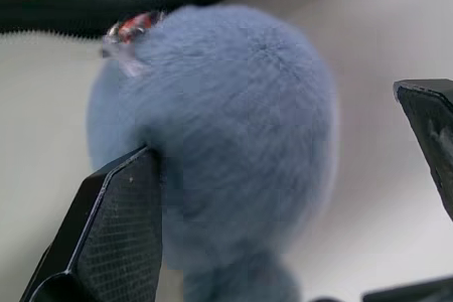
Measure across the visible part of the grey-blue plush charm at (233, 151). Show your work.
Physical size ≈ 6.7 cm
Edges: (153, 27), (291, 242)
Size in the image = √((291 − 153)² + (242 − 27)²) = 255 px
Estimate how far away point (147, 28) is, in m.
0.112
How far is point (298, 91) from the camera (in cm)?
9.6
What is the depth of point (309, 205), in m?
0.101
